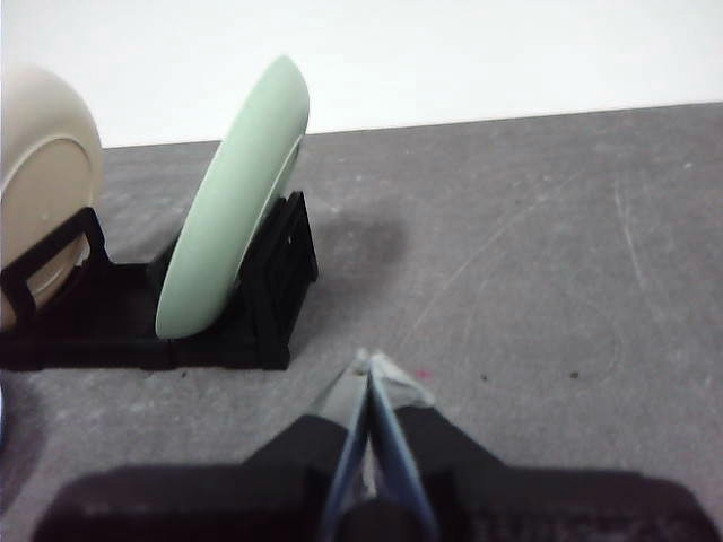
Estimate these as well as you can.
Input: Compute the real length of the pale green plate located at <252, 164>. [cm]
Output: 17.4 cm
